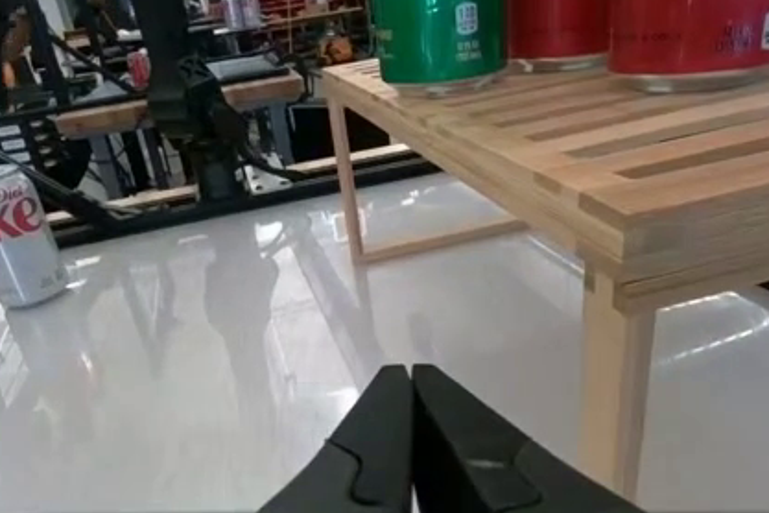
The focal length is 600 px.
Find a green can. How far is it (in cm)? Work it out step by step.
Pixel: (439, 15)
Opposite edges: (377, 32), (504, 32)
Size in pixels = 504 - 377 = 127 px
Physical size: about 6.2 cm
Depth = focal length * physical size / size in pixels = 600 * 6.2 / 127 = 29.3 cm
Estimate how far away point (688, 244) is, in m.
0.142
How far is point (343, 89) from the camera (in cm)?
41.7
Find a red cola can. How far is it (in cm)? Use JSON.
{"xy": [701, 21], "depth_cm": 21.0}
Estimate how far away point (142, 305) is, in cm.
54.4
